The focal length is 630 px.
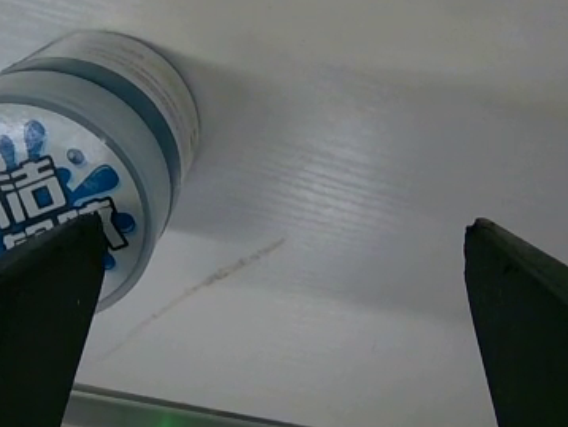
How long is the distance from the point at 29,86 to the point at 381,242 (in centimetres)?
13.8

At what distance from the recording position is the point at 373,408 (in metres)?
0.27

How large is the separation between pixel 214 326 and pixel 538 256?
0.537ft

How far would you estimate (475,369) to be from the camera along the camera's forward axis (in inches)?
10.35

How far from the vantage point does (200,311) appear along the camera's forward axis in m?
0.25

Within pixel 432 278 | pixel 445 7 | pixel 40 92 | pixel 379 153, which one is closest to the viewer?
pixel 40 92

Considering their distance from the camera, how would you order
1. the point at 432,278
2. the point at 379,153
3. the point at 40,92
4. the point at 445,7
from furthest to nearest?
1. the point at 432,278
2. the point at 379,153
3. the point at 445,7
4. the point at 40,92

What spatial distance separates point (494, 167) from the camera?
8.65 inches

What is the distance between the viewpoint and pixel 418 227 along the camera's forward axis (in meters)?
0.23

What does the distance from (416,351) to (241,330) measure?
0.235 feet

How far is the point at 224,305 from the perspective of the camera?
0.823 ft

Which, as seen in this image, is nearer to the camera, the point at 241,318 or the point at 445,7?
the point at 445,7

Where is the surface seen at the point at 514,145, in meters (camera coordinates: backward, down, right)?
(-0.216, -0.024, 0.082)

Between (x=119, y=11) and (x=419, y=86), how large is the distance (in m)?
0.10

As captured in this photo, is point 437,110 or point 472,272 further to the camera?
point 437,110

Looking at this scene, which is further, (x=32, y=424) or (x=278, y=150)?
(x=278, y=150)

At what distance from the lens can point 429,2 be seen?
0.19 meters

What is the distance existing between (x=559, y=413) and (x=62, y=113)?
117 mm

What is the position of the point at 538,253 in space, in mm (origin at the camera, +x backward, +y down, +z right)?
(-118, 7, 48)

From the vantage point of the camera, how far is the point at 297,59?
0.20m

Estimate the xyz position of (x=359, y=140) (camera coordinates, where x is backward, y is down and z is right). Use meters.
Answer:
(-0.217, -0.026, 0.027)

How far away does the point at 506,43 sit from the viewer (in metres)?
0.20
